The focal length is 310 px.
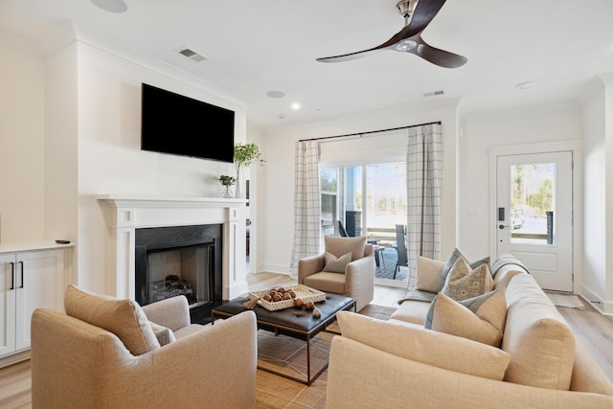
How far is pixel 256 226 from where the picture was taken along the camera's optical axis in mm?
5930

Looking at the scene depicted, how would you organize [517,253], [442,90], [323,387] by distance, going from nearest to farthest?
1. [323,387]
2. [442,90]
3. [517,253]

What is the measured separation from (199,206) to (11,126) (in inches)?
70.9

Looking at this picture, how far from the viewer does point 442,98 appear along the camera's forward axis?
4.37 m

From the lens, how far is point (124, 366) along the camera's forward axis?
125 centimetres

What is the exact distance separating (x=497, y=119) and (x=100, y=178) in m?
5.52

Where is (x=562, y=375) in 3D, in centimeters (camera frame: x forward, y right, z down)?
(103, 84, 56)

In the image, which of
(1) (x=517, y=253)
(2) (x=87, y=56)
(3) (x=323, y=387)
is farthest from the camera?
(1) (x=517, y=253)

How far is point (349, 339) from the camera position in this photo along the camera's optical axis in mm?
1291

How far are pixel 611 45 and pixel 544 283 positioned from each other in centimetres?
332

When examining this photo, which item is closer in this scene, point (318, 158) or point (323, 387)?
point (323, 387)

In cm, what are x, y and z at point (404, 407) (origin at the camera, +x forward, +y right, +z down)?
(112, 35, 72)

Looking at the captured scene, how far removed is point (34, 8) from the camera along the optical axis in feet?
8.06

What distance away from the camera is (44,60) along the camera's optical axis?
3033 mm

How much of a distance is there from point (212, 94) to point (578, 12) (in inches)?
144

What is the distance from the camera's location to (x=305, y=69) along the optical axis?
350 cm

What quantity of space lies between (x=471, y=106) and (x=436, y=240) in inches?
83.8

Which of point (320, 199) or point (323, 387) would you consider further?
point (320, 199)

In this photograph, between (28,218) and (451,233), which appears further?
(451,233)

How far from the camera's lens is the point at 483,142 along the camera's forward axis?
5152mm

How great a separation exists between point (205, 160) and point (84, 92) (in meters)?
1.41

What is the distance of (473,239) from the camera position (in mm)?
5180

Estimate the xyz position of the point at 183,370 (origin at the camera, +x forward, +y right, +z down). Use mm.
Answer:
(1443, -565, 760)
